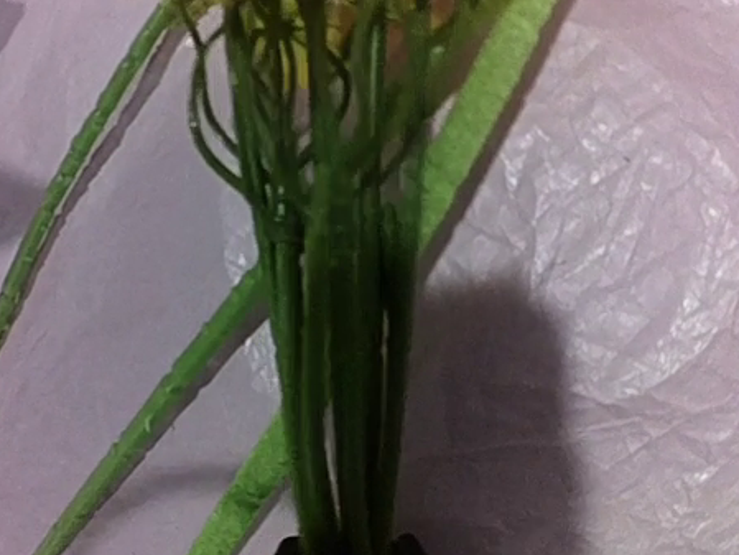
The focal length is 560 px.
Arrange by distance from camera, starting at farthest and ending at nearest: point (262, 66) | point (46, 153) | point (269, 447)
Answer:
1. point (46, 153)
2. point (269, 447)
3. point (262, 66)

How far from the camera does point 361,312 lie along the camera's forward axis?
0.248 ft

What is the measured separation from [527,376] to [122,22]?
12.3 centimetres

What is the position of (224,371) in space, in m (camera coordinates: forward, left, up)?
(0.106, 0.028, -0.018)

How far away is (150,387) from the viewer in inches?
4.37

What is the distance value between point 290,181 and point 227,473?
2.44 inches

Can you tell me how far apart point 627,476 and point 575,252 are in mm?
40

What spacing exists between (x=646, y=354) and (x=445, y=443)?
1.49 inches

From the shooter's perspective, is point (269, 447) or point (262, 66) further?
point (269, 447)

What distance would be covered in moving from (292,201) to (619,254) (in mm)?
55

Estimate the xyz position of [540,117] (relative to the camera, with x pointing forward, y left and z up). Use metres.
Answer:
(0.094, -0.031, 0.028)

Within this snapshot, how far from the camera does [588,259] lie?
9.0 centimetres

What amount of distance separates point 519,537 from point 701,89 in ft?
0.28

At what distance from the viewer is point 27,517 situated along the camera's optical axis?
0.12 meters

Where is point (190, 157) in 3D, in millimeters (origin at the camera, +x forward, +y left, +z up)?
(112, 38, 25)

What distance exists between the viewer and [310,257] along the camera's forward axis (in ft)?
0.25

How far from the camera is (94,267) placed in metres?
0.12

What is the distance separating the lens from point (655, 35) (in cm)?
8.9

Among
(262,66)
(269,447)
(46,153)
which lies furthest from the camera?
(46,153)

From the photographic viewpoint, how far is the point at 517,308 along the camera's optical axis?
0.09 meters

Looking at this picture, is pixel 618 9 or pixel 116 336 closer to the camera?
pixel 618 9

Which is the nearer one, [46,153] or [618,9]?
[618,9]

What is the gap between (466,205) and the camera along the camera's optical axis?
9.6cm
